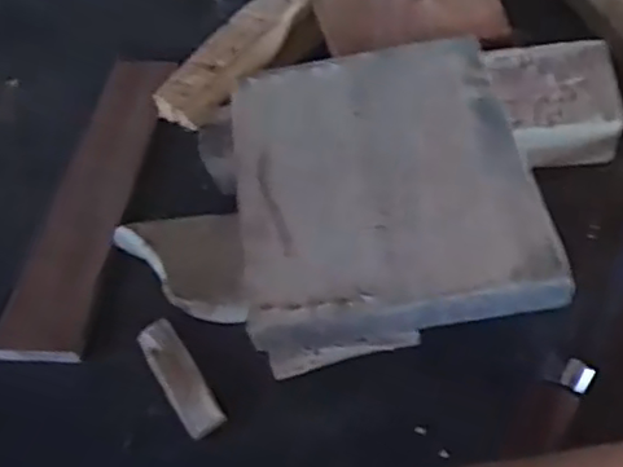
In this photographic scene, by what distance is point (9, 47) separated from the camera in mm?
542

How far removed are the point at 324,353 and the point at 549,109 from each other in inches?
7.49

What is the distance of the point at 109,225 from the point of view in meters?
0.455

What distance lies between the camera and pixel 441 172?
1.239ft

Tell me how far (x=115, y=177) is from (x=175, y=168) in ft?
0.142

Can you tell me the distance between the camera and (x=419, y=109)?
403mm

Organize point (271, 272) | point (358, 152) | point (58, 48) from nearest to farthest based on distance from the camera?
point (271, 272) < point (358, 152) < point (58, 48)

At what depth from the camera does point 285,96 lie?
0.421 meters

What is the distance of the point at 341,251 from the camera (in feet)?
1.177

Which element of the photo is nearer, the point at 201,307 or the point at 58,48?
the point at 201,307

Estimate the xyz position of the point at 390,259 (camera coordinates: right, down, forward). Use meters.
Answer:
(0.036, 0.012, 0.354)

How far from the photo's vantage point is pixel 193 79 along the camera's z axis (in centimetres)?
47.8

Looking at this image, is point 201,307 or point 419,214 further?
point 201,307

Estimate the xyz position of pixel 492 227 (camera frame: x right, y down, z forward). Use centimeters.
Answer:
(8.3, -0.3, 35.5)

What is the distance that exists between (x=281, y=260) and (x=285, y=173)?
5.2 cm

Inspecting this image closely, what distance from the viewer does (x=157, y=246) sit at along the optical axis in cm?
42.5

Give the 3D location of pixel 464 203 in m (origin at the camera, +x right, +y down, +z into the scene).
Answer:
(0.072, -0.014, 0.365)

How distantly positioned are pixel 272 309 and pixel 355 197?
69 mm

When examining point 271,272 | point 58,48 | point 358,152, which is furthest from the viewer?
point 58,48

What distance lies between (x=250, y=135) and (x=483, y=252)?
0.140m

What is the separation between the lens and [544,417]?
14.33 inches

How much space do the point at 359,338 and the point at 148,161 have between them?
0.203 metres

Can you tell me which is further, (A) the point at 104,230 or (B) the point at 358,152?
(A) the point at 104,230
